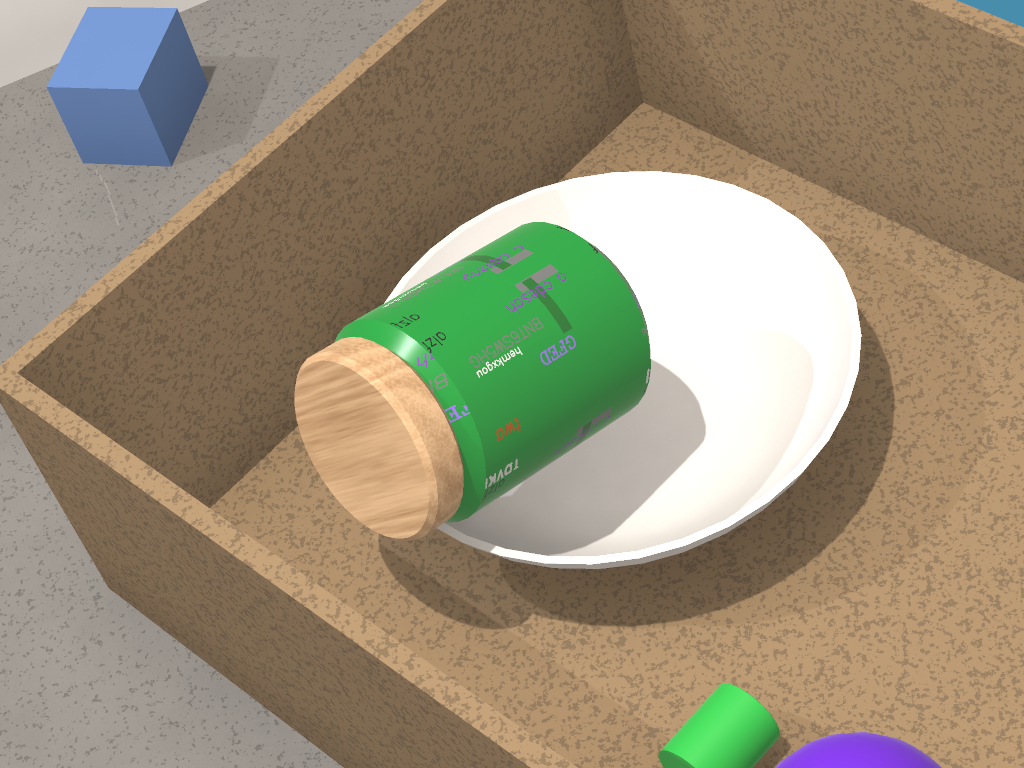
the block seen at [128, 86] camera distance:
0.92 metres
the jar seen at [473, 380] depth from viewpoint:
0.70 metres
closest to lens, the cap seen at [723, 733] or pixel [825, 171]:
the cap seen at [723, 733]
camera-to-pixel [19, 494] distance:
0.85 metres
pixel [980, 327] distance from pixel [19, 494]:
0.36 metres
